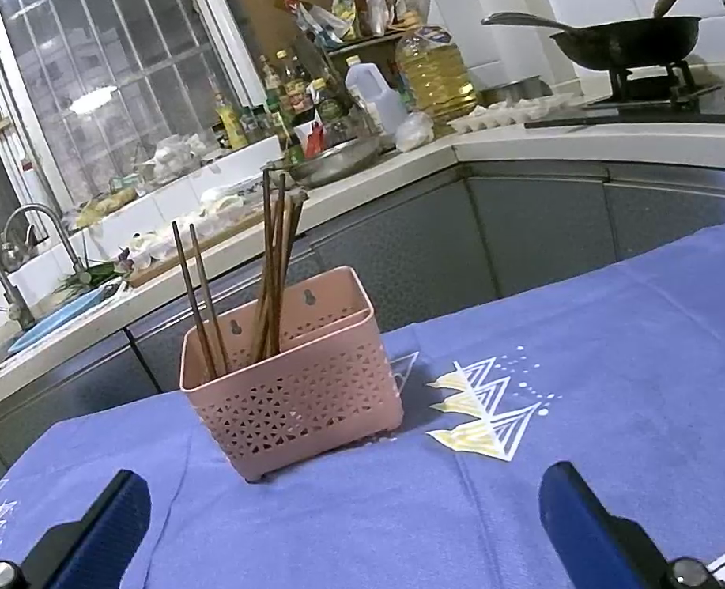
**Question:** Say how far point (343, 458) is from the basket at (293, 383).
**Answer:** approx 7.5 cm

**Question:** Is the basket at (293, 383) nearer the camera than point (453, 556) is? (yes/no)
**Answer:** no

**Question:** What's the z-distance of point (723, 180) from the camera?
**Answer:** It's roughly 47.8 cm from the lens.

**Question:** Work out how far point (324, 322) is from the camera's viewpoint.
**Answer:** Around 44.4 cm.

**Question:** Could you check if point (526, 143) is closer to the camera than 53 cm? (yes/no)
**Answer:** no

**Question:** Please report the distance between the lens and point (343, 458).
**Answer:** Its depth is about 37.7 cm.

